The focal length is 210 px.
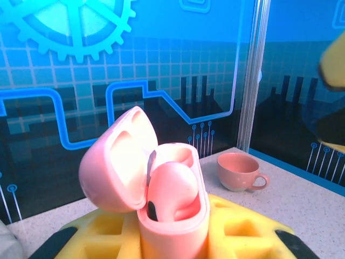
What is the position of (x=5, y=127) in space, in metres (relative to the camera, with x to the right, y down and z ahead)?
(-0.337, -0.004, 0.420)

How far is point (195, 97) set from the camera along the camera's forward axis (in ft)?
2.267

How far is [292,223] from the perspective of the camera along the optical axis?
1.569ft

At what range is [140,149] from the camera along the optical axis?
0.076 meters

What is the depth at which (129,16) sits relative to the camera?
0.501 meters

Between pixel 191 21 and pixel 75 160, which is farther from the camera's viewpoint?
pixel 191 21

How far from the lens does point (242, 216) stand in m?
0.067

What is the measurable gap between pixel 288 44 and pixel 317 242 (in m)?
0.575

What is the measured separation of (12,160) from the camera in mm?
442

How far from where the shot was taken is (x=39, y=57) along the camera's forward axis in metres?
0.421

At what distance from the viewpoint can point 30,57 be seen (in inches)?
16.25

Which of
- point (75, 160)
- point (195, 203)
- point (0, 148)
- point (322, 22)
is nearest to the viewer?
point (195, 203)

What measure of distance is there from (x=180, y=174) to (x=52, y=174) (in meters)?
0.533

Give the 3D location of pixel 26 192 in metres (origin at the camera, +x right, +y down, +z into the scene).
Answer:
(-0.334, 0.145, 0.474)

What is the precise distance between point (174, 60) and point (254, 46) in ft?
1.112

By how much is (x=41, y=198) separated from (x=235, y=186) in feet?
1.605

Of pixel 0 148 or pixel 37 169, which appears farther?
pixel 37 169

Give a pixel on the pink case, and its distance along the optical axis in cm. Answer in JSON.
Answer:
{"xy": [172, 216], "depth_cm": 5.8}
